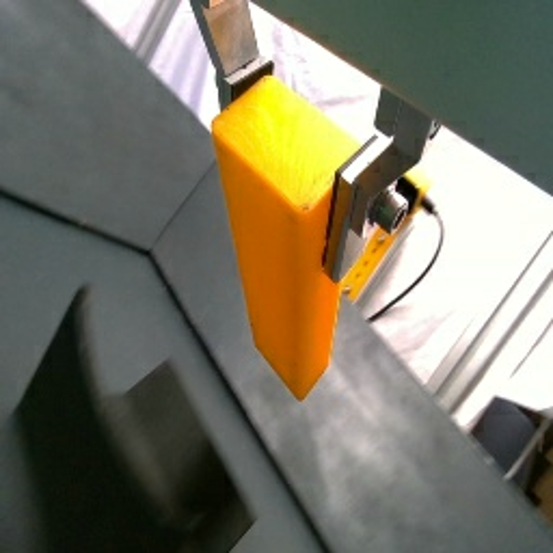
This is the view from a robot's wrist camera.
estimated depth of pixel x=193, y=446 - 25.1 cm.
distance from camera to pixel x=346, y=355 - 43.8 cm.
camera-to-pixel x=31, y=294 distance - 27.7 cm.
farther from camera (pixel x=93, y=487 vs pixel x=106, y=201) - Pixel x=106, y=201.
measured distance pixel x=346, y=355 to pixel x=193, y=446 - 24.4 cm.
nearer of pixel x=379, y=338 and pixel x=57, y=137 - Pixel x=57, y=137.
